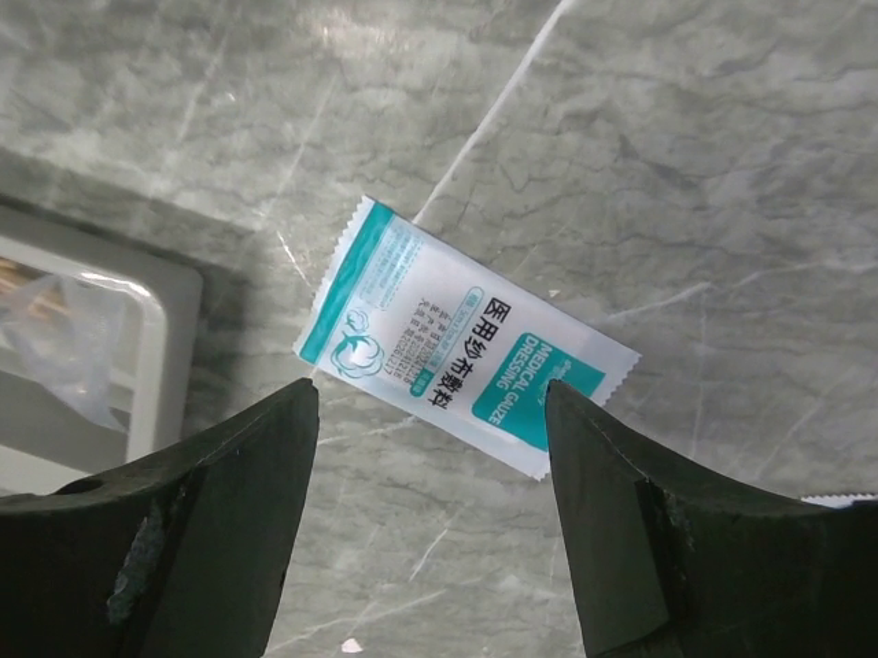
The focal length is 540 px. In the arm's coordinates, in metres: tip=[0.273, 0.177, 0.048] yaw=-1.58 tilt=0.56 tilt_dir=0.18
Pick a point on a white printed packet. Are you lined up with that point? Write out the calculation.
White printed packet: at (413, 322)
Going straight down, the gripper lands at: (446, 348)
Offset right in the image ≈ -0.010 m
Offset up in the image ≈ 0.009 m
Image right, in the arm's axes = (cos(yaw), sin(yaw)) = (cos(-1.58), sin(-1.58)) = (-0.009, -1.000)
Image up, in the arm's axes = (-sin(yaw), cos(yaw)) = (1.000, -0.009)
Move = offset right * image right + offset up * image up = -0.010 * (-0.009, -1.000) + 0.009 * (1.000, -0.009) = (0.009, 0.010) m
Target = tip + move = (0.273, 0.177) + (0.009, 0.010) = (0.282, 0.187) m
Length of the move = sqrt(0.009^2 + 0.010^2) = 0.013 m
Lined up (within 0.02 m)? 0.013 < 0.02, so yes
